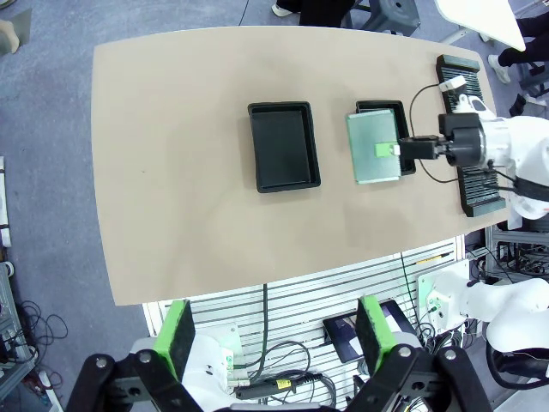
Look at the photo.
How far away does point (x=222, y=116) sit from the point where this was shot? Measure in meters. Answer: 0.64 m
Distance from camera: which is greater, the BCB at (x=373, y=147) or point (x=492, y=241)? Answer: point (x=492, y=241)
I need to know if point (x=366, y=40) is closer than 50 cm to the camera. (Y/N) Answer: N
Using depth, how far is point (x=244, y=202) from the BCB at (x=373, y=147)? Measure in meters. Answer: 0.29 m
